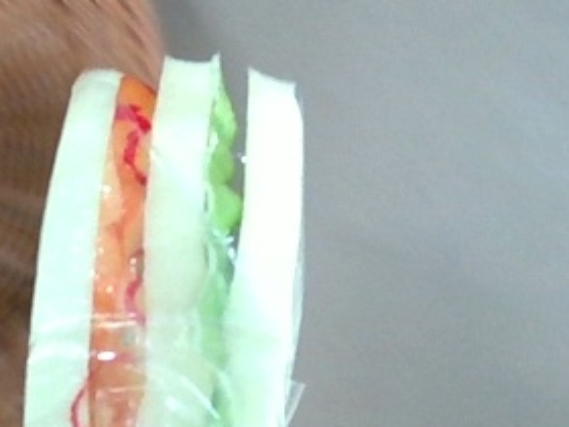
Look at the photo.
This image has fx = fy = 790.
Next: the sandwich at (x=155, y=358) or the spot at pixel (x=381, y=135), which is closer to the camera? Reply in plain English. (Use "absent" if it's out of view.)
Of the sandwich at (x=155, y=358) and the spot at pixel (x=381, y=135), the camera is closer to the sandwich at (x=155, y=358).

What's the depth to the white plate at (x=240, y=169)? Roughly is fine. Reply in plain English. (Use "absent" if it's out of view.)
absent

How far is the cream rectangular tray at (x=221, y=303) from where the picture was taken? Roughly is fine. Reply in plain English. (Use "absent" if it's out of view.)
absent

